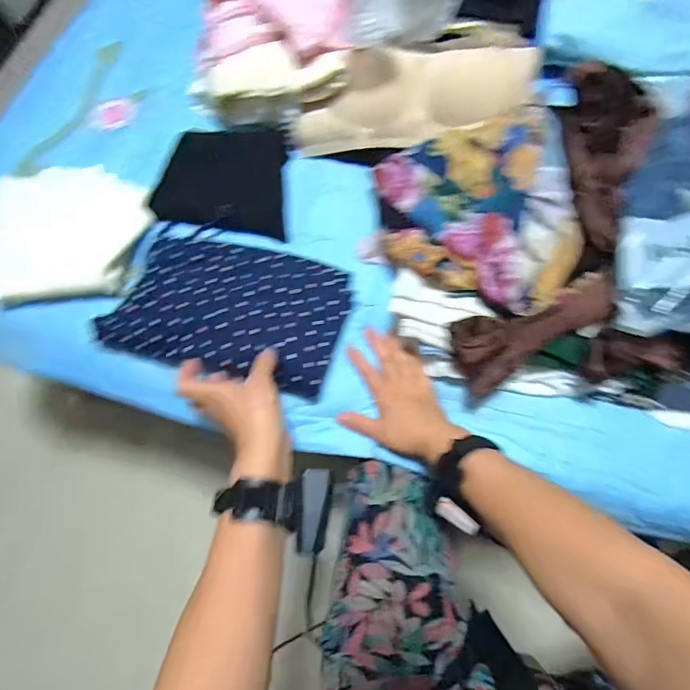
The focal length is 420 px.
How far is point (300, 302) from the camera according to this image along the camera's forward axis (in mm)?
525

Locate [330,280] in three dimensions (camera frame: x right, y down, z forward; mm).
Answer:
(-18, -82, 539)

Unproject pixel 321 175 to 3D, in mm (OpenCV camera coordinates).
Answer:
(-35, -255, 637)

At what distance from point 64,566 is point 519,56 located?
151.2 cm

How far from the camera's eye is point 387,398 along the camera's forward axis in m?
0.528

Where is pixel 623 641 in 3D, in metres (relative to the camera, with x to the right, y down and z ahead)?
(0.169, 0.180, 0.258)

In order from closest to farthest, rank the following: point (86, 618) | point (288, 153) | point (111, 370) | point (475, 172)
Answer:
point (475, 172)
point (111, 370)
point (288, 153)
point (86, 618)

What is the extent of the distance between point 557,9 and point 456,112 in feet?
0.885

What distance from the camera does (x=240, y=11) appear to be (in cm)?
58.7

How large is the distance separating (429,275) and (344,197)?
8.67 inches

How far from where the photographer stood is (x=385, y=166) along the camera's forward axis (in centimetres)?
57.3

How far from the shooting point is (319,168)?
2.104 feet

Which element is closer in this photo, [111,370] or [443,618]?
[443,618]

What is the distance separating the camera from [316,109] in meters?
0.613

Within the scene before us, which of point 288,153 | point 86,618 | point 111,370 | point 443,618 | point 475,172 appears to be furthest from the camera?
point 86,618

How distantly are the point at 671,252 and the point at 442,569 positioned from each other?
1.318 feet

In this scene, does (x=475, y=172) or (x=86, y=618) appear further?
(x=86, y=618)

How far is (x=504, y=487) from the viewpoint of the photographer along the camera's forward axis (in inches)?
14.44

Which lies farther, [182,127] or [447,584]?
[182,127]

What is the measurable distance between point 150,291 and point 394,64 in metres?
0.438

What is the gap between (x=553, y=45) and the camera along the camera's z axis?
67.0 cm

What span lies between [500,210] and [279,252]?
28.0cm

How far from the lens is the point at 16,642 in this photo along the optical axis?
1.030 meters
